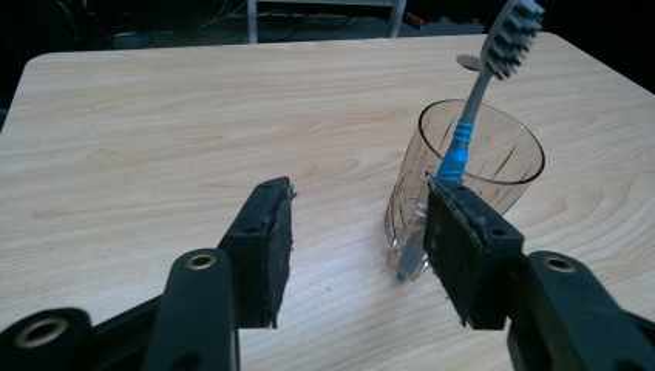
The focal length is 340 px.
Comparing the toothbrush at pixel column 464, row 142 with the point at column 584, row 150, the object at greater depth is the point at column 584, row 150.
